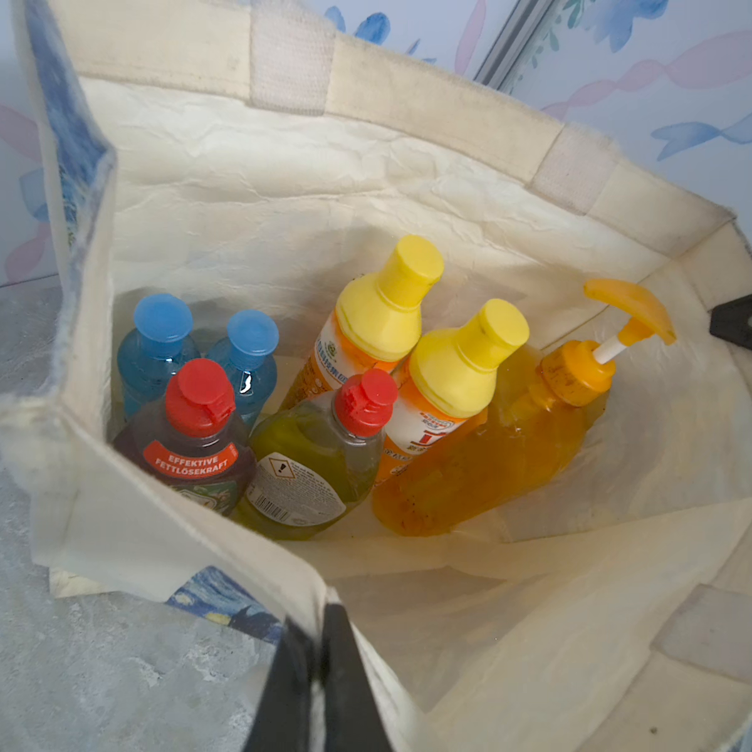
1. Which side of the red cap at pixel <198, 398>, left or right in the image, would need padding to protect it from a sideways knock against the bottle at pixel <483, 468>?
right
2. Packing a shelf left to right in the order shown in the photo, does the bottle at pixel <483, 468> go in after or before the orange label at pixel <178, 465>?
after
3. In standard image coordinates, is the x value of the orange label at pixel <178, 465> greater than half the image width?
no
